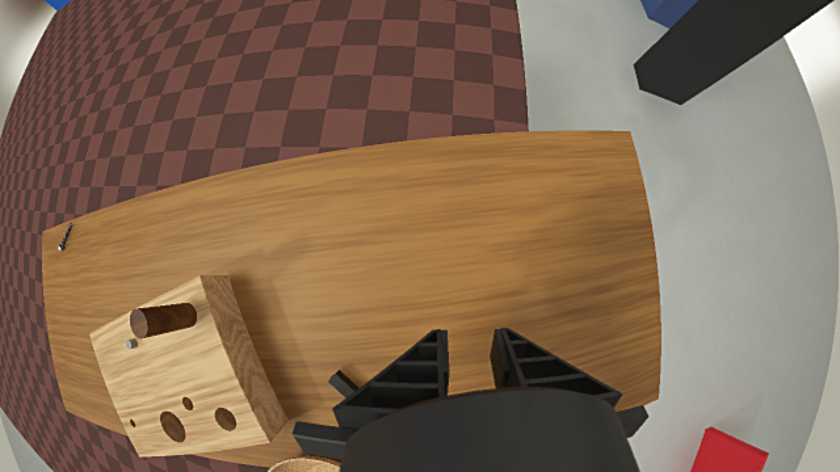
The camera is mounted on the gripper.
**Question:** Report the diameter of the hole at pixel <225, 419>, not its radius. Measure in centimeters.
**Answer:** 1.8

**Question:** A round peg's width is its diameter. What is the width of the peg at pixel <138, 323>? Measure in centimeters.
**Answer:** 1.6

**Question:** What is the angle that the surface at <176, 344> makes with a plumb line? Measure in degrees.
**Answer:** 90

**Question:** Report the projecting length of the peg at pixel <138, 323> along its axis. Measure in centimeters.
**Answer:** 4.6

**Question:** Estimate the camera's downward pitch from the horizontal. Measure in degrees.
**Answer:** 84

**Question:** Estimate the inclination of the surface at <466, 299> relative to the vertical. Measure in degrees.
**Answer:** 90

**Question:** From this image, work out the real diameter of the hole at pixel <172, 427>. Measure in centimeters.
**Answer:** 2.7

